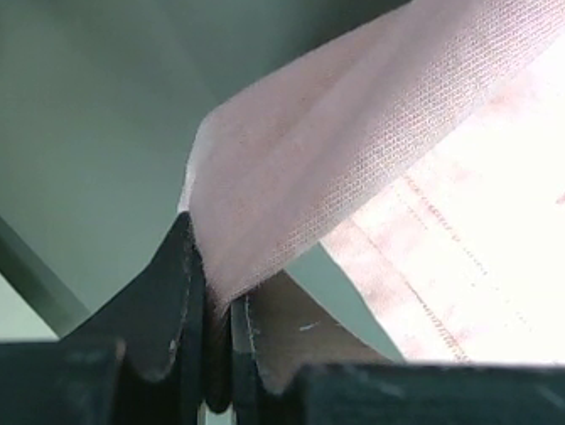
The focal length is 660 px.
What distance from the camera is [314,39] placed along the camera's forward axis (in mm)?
230

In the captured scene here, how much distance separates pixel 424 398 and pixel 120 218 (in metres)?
0.261

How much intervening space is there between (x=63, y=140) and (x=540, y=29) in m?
0.214

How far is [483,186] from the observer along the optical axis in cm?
24.4

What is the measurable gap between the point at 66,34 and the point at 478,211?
0.170 m

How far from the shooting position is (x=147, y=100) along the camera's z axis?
0.254 metres

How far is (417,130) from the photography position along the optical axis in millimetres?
105

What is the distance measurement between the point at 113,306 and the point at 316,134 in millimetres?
47

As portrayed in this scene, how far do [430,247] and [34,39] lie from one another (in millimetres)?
175

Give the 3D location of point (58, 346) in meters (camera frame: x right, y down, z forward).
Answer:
(-0.012, 0.007, 0.034)

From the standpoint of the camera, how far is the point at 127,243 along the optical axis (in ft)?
0.946

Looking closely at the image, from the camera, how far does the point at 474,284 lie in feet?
0.863

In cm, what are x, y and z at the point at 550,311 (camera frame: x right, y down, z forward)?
(9.9, 3.6, 26.2)

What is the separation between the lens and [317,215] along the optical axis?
106 millimetres

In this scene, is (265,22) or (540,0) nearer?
(540,0)

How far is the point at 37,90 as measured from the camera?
26.1 centimetres

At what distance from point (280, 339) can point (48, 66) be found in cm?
21.1

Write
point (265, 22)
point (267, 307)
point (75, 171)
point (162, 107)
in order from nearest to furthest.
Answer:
point (267, 307) < point (265, 22) < point (162, 107) < point (75, 171)

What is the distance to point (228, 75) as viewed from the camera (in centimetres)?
24.3

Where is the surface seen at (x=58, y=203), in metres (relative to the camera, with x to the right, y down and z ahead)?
(-0.100, -0.004, 0.286)

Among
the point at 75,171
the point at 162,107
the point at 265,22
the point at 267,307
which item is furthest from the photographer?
the point at 75,171

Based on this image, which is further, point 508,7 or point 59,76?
point 59,76

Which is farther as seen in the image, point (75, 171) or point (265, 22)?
point (75, 171)
